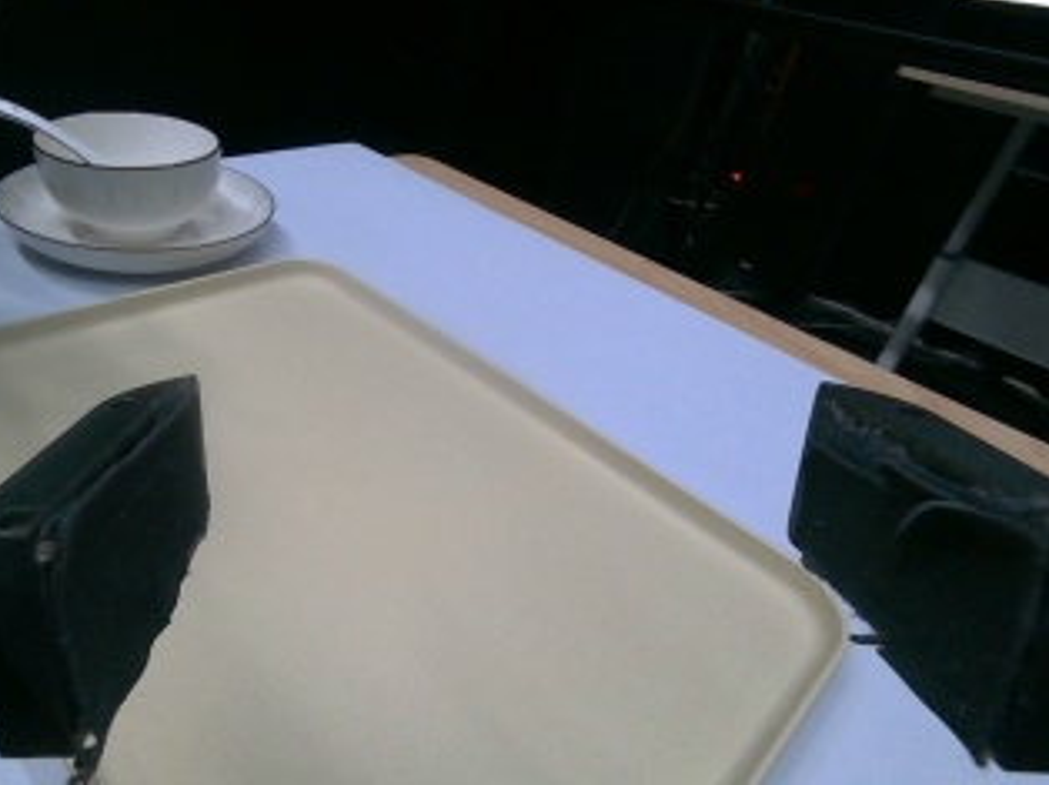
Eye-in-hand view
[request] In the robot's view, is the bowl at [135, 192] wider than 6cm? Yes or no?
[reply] Yes
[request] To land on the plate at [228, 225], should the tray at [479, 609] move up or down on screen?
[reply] Up
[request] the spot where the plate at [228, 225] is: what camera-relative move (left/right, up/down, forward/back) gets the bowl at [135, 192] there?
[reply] 3.7cm to the right; 0.4cm down; 7.4cm forward
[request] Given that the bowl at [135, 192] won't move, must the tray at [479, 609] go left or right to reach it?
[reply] Left
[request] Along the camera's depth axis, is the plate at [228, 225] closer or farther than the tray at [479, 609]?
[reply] Farther
